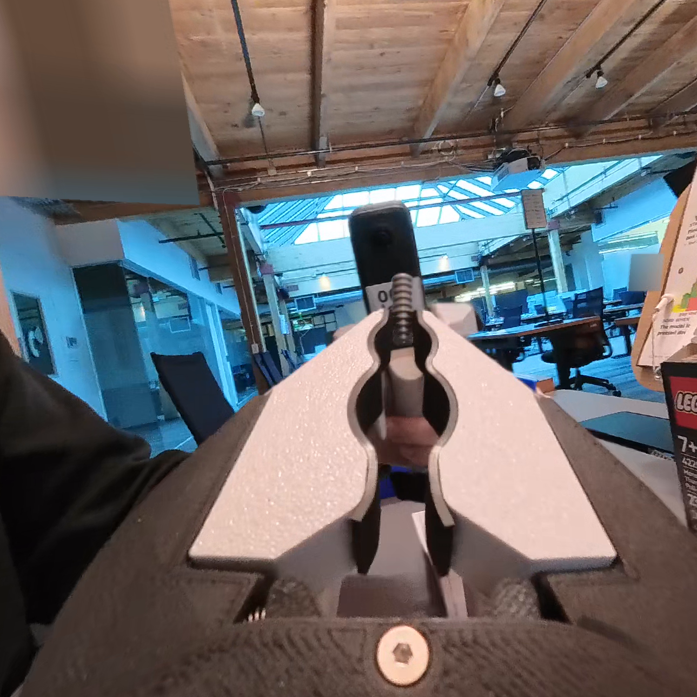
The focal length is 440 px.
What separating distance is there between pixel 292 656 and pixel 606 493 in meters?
0.054

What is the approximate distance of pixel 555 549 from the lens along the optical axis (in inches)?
2.40

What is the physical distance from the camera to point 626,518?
0.064 metres

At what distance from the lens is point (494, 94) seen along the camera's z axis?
4.787 meters

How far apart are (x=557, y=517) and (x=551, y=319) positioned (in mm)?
4483

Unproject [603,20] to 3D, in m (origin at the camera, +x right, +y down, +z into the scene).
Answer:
(2.248, -2.858, 3.580)

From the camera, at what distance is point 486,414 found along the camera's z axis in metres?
0.086

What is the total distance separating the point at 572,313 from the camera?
4.083 metres

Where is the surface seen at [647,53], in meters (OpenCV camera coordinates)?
(3.198, -3.127, 4.281)

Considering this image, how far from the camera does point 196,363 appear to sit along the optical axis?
164.7 centimetres

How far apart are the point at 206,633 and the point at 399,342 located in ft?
0.331

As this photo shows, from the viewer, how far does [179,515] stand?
0.073 meters

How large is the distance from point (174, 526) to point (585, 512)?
65 mm

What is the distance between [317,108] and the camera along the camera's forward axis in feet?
14.196

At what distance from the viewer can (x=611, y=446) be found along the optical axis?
50.1cm

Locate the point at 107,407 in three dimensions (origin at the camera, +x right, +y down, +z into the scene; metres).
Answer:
(-2.567, 0.669, 5.150)
